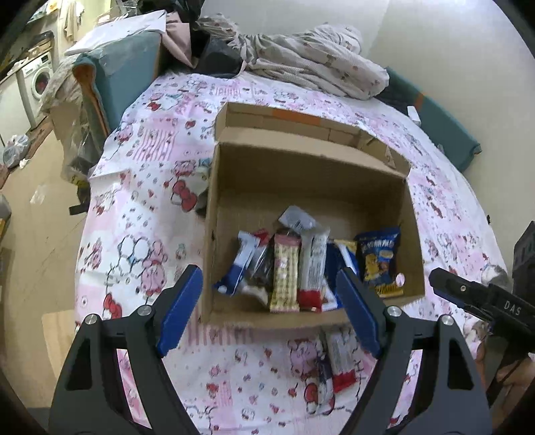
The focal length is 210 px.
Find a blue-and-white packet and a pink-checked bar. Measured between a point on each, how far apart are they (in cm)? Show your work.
Blue-and-white packet: at (242, 264), depth ≈ 23.3 cm
Pink-checked bar: at (285, 274), depth ≈ 24.0 cm
Gap in the image plane ≈ 5.2 cm
Depth gap = 24.0 - 23.3 = 0.7 cm
Total distance = √(gap in the image plane² + depth gap²) = √(5.2² + 0.7²) = 5.2 cm
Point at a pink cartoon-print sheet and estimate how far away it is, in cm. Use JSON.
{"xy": [140, 207], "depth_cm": 28.8}
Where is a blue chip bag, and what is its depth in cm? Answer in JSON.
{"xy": [381, 259], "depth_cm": 26.9}
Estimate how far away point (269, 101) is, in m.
0.61
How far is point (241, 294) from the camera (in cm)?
24.8
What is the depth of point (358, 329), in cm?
7.4
